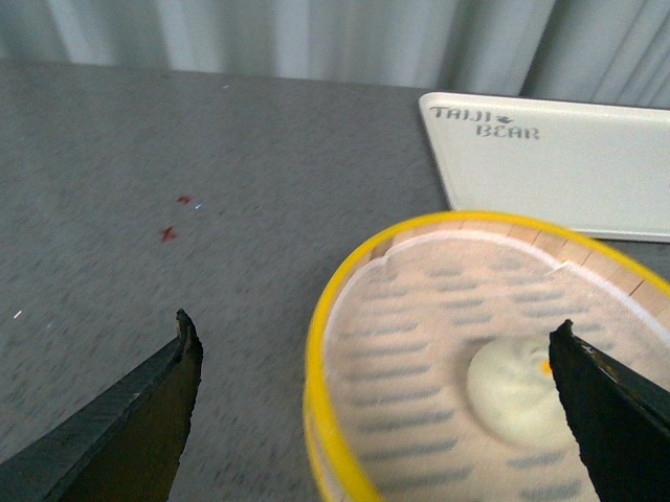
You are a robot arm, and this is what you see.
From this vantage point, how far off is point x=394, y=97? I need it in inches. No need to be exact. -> I'd estimate 22 inches.
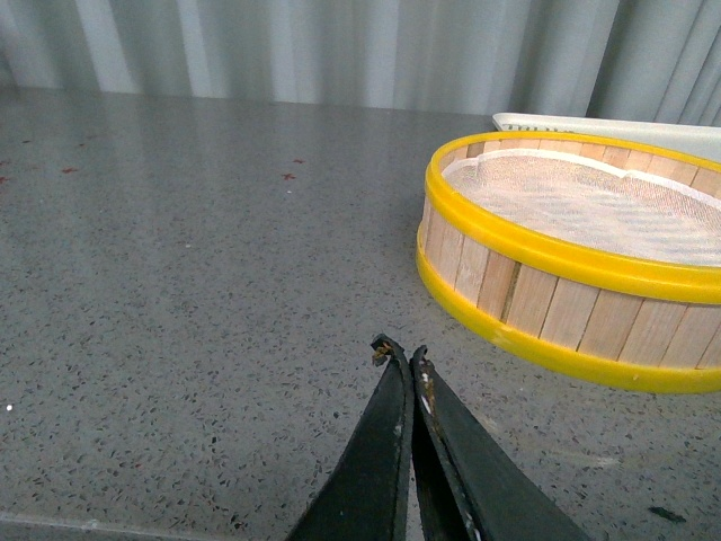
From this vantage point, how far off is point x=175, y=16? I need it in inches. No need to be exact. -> I'd estimate 27 inches.
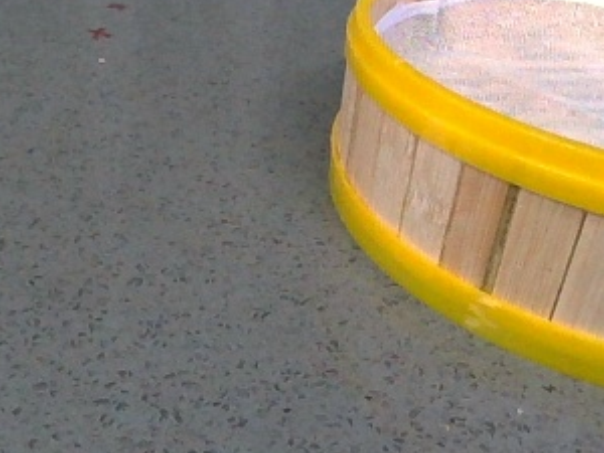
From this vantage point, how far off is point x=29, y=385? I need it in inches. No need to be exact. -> I'd estimate 8 inches.
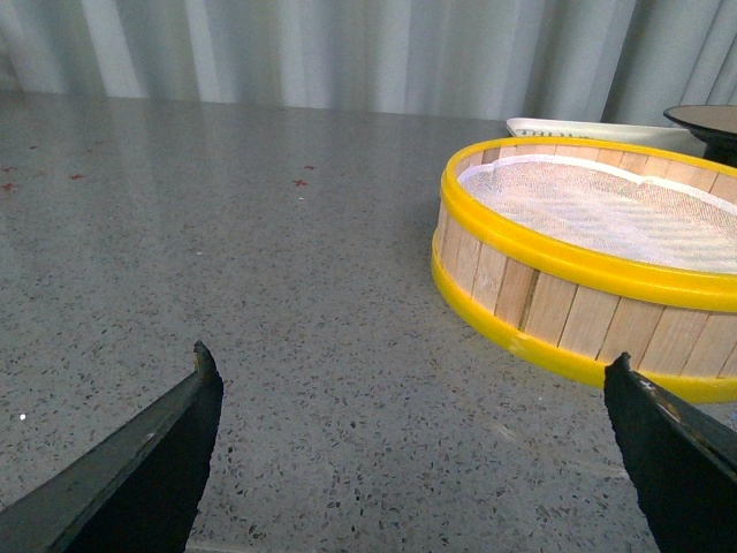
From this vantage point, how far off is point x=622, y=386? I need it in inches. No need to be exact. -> I'd estimate 4 inches.
